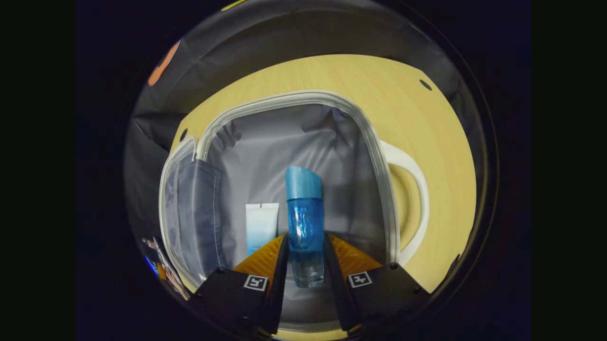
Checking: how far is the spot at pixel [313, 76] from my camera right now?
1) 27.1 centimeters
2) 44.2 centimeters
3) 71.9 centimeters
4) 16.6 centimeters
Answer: 1
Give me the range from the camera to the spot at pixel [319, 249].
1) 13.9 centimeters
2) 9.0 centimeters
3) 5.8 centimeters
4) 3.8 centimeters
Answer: 1
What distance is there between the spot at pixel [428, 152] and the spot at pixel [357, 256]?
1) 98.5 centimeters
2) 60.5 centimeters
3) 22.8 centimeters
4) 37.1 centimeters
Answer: 3
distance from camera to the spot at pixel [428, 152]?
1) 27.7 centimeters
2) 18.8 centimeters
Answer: 2
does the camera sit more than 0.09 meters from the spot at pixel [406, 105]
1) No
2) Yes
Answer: 2
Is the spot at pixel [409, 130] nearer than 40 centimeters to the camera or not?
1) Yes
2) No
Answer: 1
